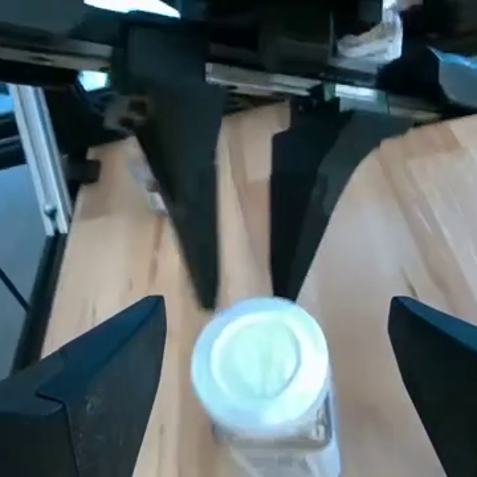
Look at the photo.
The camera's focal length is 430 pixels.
In this image, is the white cap at (260, 359) narrower than 0.031 m?
No.

